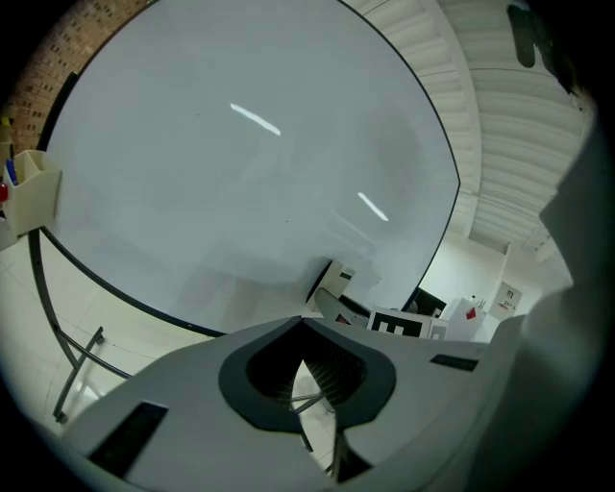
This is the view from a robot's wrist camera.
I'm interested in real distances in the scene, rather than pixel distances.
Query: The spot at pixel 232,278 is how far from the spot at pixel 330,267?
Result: 6.6 in
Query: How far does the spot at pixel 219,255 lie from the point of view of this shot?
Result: 8.0 in
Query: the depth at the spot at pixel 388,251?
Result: 14.1 in
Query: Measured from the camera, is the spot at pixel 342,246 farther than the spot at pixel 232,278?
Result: yes
